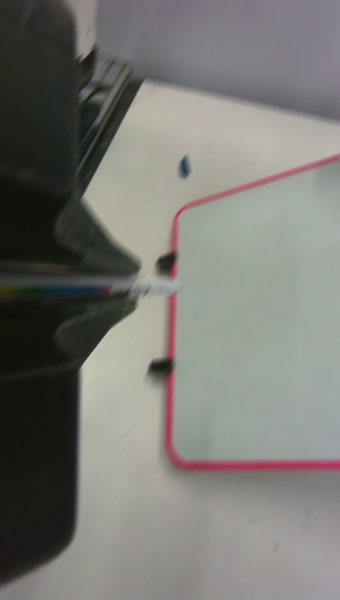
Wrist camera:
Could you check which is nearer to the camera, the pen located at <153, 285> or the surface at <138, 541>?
pen located at <153, 285>
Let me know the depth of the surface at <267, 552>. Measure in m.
0.316
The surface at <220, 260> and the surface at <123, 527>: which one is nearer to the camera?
surface at <123, 527>
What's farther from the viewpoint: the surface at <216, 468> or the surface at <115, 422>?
surface at <115, 422>
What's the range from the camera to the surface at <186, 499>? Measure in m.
0.331
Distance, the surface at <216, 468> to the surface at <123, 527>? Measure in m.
0.108
